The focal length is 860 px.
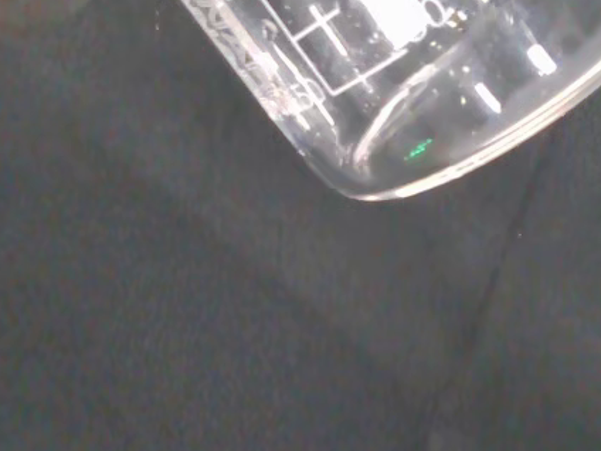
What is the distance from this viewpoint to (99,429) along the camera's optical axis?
0.825 feet

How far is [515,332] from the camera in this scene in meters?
0.341

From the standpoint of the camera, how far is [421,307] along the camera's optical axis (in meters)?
0.318

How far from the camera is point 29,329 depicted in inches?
9.61

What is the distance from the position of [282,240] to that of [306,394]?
5.3 centimetres

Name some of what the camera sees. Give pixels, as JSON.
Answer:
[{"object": "held beaker", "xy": [433, 46]}]

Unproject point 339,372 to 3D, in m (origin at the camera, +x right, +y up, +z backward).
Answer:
(0.013, -0.051, -0.296)

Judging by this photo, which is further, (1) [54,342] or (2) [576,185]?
(2) [576,185]

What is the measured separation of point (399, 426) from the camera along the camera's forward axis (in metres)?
0.307

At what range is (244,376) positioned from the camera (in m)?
0.277

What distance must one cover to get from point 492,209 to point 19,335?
18.7cm

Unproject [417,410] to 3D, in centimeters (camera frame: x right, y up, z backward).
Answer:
(4.2, -6.7, -31.2)

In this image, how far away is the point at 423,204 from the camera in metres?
0.323

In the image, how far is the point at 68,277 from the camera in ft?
0.824

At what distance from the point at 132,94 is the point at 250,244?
6.0 centimetres

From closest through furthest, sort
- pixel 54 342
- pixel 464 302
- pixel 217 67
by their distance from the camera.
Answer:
1. pixel 54 342
2. pixel 217 67
3. pixel 464 302

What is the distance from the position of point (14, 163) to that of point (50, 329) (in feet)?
0.158

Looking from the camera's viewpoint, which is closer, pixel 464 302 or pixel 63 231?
pixel 63 231
